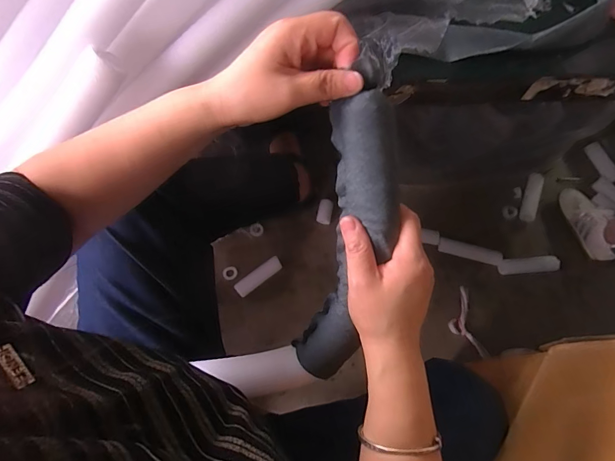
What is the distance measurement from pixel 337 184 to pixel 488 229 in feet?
3.205

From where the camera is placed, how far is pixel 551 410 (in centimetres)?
48.5

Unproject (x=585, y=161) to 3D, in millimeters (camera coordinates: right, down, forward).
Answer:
(891, -225, 1188)

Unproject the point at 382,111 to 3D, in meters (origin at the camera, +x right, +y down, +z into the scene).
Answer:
(0.057, -0.090, 0.273)

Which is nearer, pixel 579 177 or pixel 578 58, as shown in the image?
pixel 578 58

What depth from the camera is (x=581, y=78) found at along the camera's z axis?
0.508m

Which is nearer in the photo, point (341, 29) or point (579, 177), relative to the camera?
point (341, 29)

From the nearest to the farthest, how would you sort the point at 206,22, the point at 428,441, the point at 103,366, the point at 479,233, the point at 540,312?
the point at 103,366
the point at 428,441
the point at 206,22
the point at 540,312
the point at 479,233

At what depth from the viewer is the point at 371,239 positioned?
309 millimetres

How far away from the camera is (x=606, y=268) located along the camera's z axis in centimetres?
105.3

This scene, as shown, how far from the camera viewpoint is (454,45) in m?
0.493

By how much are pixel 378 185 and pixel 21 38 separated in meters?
0.392

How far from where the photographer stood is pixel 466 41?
49.5 cm

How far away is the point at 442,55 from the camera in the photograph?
488 millimetres

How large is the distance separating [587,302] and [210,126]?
116.4 cm

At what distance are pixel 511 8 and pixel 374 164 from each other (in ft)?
1.359

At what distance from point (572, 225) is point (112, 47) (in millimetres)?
1251

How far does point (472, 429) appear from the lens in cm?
50.7

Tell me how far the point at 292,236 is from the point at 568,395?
2.611 feet

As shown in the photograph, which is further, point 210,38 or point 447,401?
point 447,401

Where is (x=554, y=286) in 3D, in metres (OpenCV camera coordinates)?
(0.701, 0.157, 1.060)

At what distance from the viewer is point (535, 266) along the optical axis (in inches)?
41.68

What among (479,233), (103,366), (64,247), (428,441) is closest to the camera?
(103,366)
